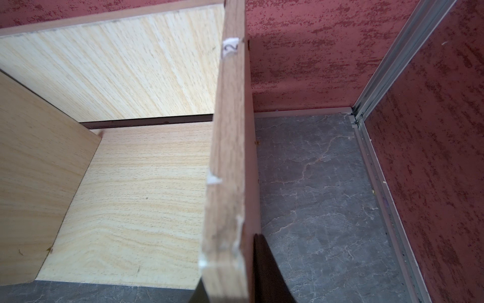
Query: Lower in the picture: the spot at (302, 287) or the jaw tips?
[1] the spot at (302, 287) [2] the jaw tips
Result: 1
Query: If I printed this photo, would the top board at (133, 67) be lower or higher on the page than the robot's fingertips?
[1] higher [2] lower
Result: 1
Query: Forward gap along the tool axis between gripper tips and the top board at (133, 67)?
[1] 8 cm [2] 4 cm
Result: 1
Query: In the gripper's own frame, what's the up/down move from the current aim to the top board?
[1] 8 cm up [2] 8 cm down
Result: 1
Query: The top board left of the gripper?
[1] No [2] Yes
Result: 2
